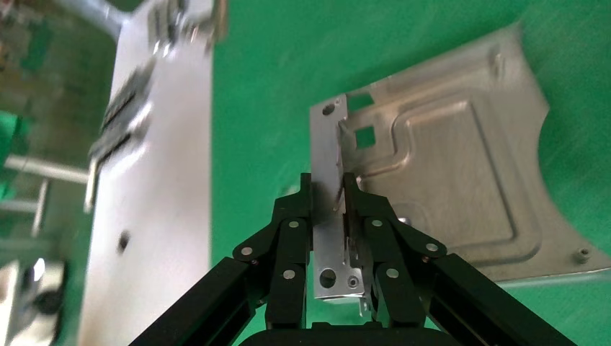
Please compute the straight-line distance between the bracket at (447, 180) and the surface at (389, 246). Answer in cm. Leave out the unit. 8.1
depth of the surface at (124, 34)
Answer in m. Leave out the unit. 0.748
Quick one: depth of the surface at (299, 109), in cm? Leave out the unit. 24.2
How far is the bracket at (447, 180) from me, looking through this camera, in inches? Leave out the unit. 6.6
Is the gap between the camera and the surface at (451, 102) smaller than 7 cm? No
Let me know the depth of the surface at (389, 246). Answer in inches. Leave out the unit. 4.2
